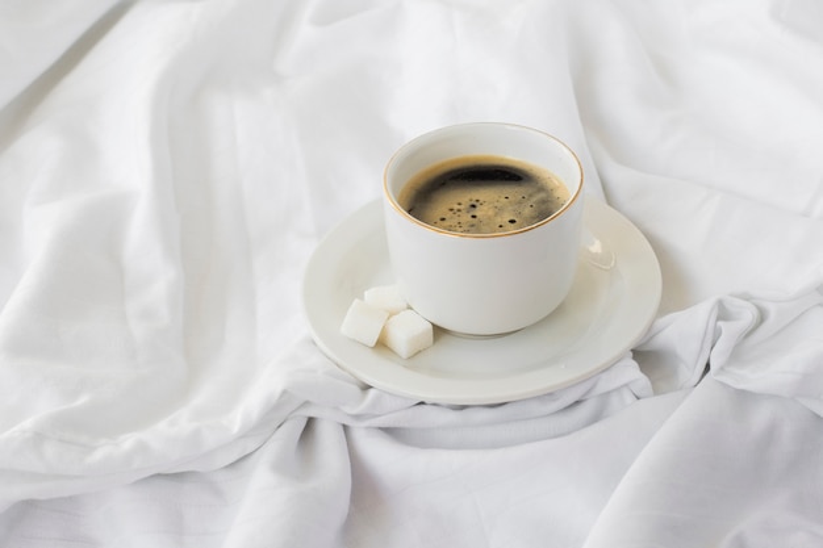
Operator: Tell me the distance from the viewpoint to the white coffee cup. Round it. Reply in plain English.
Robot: From where the picture was taken, the white coffee cup is about 0.58 metres away.
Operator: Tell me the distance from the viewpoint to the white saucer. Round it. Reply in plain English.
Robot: From where the picture was taken, the white saucer is about 0.60 metres away.
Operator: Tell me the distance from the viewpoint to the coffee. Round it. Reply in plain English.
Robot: From where the picture was taken, the coffee is about 0.63 metres away.
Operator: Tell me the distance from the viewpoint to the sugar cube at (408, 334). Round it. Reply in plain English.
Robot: From where the picture was taken, the sugar cube at (408, 334) is about 0.59 metres away.
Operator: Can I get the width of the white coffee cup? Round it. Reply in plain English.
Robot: In reality, the white coffee cup is 0.08 metres wide.
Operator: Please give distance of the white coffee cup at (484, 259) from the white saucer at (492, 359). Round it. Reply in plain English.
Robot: Taking depth into account, the white coffee cup at (484, 259) and the white saucer at (492, 359) are 0.04 metres apart.
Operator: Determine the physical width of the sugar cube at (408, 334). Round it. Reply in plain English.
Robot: Side to side, the width of the sugar cube at (408, 334) is about 0.02 metres.
